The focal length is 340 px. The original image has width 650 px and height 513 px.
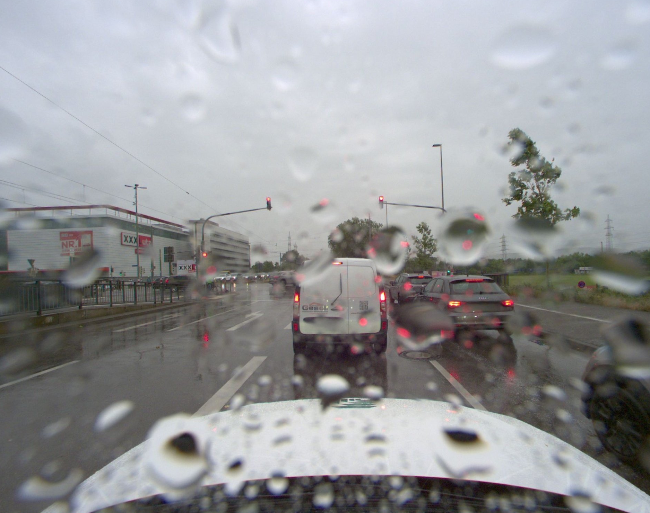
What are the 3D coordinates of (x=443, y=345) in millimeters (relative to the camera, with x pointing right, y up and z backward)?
(2564, -1882, -6959)

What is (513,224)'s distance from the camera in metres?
21.1

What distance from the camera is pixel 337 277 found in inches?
232

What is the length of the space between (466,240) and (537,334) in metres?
16.0

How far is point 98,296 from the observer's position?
12009 mm

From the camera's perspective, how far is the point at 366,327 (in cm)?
578

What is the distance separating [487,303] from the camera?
23.3 feet

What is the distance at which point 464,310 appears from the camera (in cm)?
711

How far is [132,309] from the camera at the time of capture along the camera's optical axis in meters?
13.6

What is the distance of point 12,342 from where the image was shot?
8.08 m

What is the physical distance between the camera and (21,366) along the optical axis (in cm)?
892

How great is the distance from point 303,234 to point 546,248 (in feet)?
49.3

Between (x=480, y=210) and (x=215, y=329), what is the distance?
774 inches

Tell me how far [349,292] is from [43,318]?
903 centimetres

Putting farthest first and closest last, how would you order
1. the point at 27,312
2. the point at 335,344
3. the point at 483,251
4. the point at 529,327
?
the point at 483,251
the point at 27,312
the point at 529,327
the point at 335,344

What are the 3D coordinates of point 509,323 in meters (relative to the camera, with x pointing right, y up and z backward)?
(4.00, -1.44, -6.98)

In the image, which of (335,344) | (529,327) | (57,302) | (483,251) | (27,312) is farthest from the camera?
(483,251)

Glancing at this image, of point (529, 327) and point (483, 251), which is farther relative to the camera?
point (483, 251)

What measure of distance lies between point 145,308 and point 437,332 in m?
12.1

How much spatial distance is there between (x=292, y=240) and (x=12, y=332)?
7982 millimetres

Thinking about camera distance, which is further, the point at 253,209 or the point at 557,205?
the point at 253,209

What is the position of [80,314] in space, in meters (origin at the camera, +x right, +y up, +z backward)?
(-7.63, -1.81, -10.97)

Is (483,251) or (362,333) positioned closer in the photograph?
(362,333)
